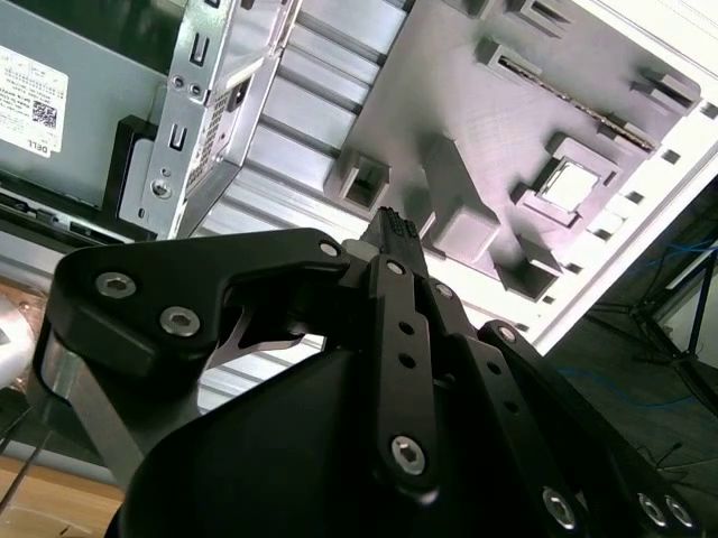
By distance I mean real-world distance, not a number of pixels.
distance from pixel 528,388 to pixel 687,126 is roughly 13.7 inches
In camera coordinates, pixel 695,241 has a depth of 51.3 inches.
In terms of distance to the camera, between pixel 585,261 and pixel 472,126 the larger belongs to pixel 585,261.
